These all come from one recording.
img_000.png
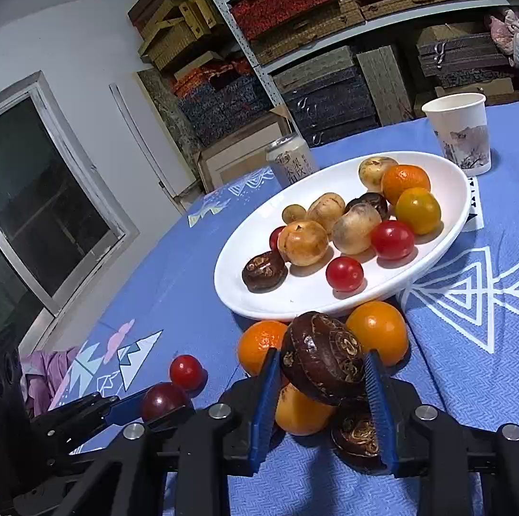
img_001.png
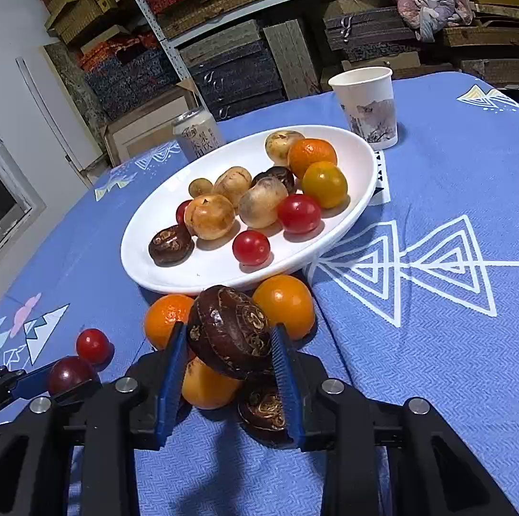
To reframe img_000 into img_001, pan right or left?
right
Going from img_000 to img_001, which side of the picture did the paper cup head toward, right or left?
left
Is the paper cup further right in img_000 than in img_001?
yes
